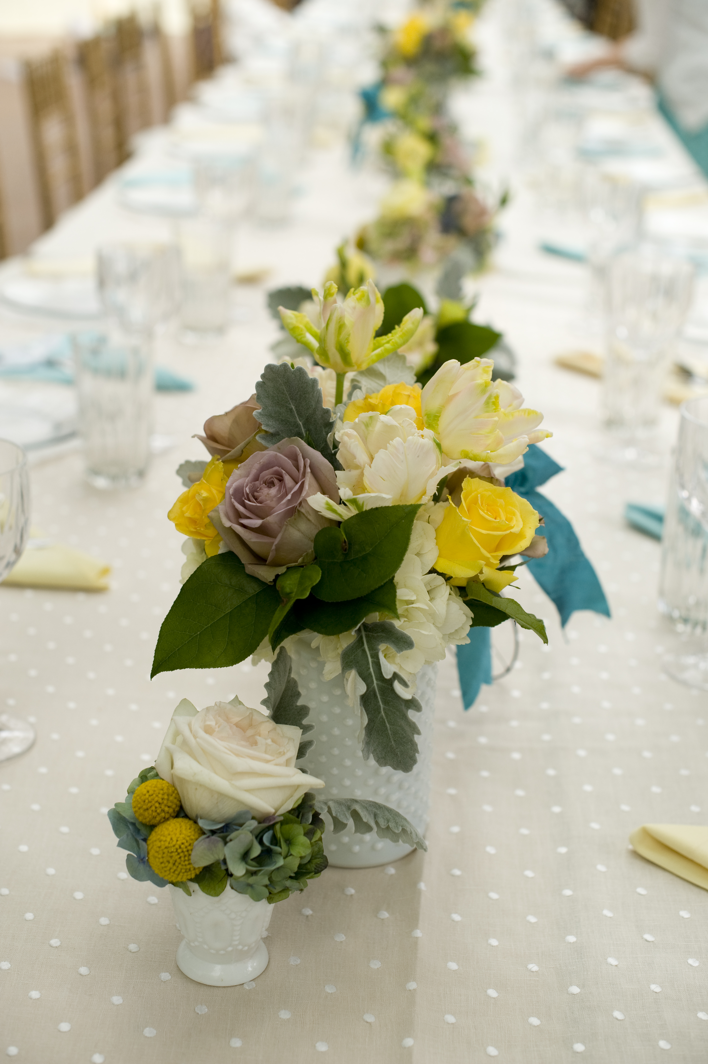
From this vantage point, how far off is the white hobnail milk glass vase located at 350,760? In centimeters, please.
The camera sees the white hobnail milk glass vase located at 350,760 at a depth of 75 centimeters.
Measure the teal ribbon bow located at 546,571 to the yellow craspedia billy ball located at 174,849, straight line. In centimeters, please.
Straight-line distance, the teal ribbon bow located at 546,571 to the yellow craspedia billy ball located at 174,849: 35 centimeters.
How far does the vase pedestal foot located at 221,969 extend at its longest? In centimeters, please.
Physically, the vase pedestal foot located at 221,969 is about 4 centimeters in length.
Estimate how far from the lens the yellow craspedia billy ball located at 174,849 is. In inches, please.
The yellow craspedia billy ball located at 174,849 sits 26 inches from the camera.
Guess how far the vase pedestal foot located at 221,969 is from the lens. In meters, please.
The estimated depth of the vase pedestal foot located at 221,969 from the camera is 0.70 meters.
